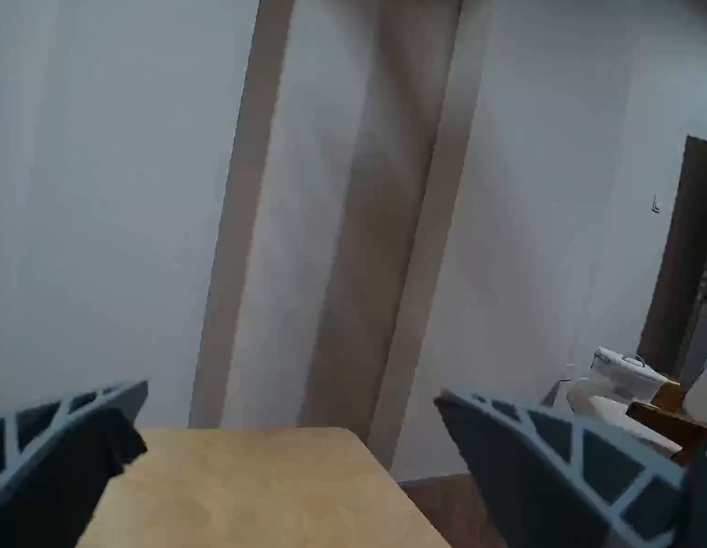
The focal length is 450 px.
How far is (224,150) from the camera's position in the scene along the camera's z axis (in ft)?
3.853

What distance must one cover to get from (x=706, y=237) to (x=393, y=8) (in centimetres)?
272.6

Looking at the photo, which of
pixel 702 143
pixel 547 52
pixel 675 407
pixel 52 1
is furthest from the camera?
pixel 702 143

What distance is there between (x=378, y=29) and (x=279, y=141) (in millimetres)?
536

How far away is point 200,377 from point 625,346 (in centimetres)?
245.6

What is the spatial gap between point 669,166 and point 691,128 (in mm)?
356

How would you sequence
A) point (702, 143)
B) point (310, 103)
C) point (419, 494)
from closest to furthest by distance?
point (310, 103) → point (419, 494) → point (702, 143)

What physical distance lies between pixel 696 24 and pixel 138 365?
3559 mm

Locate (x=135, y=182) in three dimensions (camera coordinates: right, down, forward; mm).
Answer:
(-557, -234, 1086)

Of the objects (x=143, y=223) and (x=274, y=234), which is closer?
(x=143, y=223)

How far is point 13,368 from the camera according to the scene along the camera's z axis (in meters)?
1.042

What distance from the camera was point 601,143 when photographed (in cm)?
190.2

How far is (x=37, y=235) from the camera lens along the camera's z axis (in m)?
1.004

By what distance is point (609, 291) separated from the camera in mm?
2496

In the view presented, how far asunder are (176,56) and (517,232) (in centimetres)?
134.5

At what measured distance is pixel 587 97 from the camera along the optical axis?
1803 mm

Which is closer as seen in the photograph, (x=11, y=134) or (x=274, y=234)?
(x=11, y=134)

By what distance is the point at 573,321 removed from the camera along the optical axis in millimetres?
2061

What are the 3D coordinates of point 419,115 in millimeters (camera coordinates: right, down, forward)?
(253, -582, 1664)

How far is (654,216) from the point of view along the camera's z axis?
2582 millimetres

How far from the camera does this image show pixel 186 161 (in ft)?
3.721

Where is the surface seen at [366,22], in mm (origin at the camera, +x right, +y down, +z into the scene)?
(57, -858, 1489)

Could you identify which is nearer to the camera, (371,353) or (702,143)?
(371,353)
